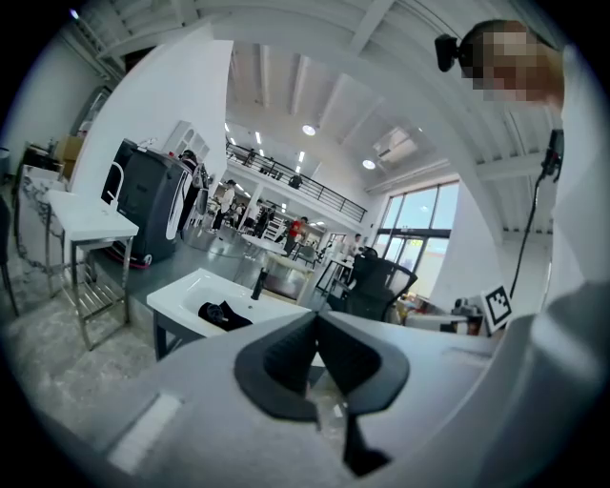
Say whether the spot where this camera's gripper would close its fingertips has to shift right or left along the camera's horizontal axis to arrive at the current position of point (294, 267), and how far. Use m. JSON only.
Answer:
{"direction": "left", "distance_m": 0.125}

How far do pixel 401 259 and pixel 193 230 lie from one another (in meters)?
6.131

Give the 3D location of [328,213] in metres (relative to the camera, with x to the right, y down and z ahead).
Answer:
(0.763, -1.282, 6.437)

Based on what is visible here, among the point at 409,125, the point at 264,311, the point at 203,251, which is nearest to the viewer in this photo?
the point at 264,311

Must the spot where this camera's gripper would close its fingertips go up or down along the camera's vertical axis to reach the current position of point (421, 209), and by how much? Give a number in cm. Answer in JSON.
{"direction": "up", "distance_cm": 121.6}

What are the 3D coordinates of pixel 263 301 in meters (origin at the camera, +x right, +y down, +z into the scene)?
(-0.264, 0.328, 0.739)

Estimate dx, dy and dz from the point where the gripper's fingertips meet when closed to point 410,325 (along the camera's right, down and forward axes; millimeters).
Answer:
(153, 83, 78)

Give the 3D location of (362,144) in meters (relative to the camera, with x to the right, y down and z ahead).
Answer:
(2.179, -4.186, 5.285)

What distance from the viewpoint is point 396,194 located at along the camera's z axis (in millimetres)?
5767

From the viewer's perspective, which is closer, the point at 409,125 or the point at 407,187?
the point at 409,125

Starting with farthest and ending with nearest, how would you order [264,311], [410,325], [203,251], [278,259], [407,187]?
[407,187] → [203,251] → [278,259] → [264,311] → [410,325]

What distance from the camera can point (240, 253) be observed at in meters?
3.081

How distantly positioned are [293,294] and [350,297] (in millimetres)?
464

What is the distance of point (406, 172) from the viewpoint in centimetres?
464.1

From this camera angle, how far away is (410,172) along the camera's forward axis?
4444 millimetres

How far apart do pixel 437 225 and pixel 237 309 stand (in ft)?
16.790

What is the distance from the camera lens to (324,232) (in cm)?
731.6

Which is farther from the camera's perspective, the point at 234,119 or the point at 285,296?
the point at 234,119

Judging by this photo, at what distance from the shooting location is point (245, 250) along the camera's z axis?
136.30 inches

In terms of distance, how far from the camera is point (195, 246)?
2.113 m

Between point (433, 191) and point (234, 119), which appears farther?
point (234, 119)

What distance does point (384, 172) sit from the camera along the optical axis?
5984mm

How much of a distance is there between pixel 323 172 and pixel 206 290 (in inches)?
272.27

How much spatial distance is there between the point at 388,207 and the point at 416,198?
1.426 meters

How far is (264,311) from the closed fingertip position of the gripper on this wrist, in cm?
70.6

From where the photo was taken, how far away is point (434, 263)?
3258 millimetres

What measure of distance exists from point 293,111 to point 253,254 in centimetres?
623.3
